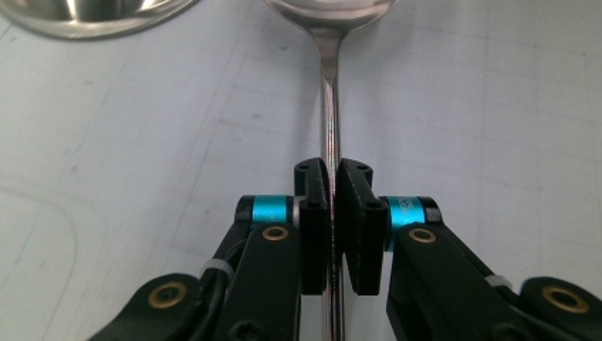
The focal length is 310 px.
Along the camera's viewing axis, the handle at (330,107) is 126mm out.
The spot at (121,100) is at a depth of 150mm.
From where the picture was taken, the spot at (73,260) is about 124mm away.
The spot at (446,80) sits 151mm from the camera.
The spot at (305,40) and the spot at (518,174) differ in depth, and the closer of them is the spot at (518,174).
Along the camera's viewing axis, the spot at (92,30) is 163mm out.
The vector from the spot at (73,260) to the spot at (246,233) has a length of 94mm.
